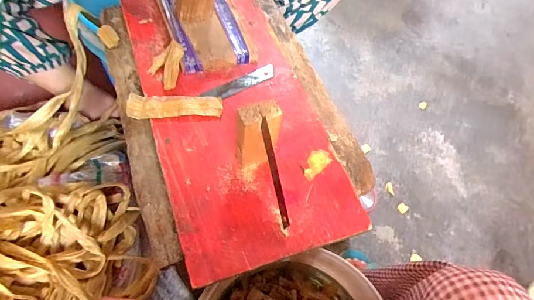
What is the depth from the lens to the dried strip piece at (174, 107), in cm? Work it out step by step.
Opposite edges: (126, 105), (223, 110)
True span across the view ≈ 10.1 cm
Apparent span = sqrt((223 - 126)^2 + (110 - 105)^2) = 97 px
Focal length ≈ 350 px
Distance from the camera = focal length * true span / apparent span = 350 * 10.1 / 97 = 36.4 cm
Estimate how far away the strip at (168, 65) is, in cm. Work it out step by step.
Opposite edges: (179, 43), (149, 74)
True span across the view ≈ 4.7 cm
Apparent span = sqrt((179 - 149)^2 + (74 - 43)^2) = 43 px
Distance from the camera = focal length * true span / apparent span = 350 * 4.7 / 43 = 38.3 cm
